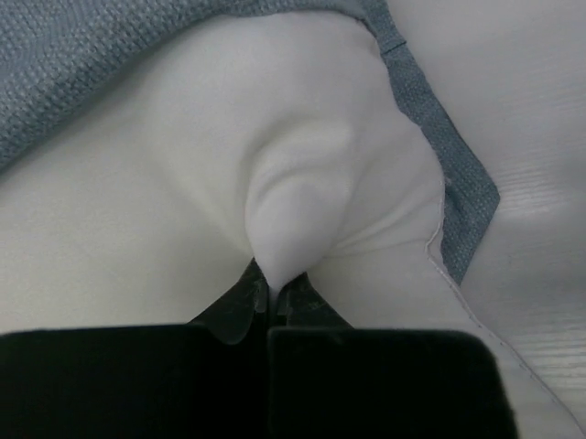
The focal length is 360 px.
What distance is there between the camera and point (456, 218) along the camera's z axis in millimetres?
208

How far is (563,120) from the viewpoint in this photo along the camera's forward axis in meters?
0.214

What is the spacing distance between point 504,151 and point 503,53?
0.064 meters

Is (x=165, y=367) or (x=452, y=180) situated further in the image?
(x=452, y=180)

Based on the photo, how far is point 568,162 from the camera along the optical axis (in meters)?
0.211

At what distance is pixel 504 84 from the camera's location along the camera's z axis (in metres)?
0.225

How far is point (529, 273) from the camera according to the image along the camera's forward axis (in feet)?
0.703

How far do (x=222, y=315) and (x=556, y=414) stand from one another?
21.3 cm

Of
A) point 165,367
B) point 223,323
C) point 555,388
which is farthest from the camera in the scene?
point 555,388

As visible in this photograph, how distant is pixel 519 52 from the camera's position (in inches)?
8.79

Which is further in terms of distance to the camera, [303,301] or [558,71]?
[558,71]

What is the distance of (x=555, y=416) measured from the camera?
19.7 centimetres

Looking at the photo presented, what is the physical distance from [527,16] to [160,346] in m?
0.285

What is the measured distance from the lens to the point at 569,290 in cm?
20.7

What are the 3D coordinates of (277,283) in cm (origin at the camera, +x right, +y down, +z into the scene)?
(-0.5, 1.8, 10.8)

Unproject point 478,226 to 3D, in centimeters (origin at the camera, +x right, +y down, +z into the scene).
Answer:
(10.7, 0.1, 20.9)

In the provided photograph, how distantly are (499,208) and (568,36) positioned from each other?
111 millimetres
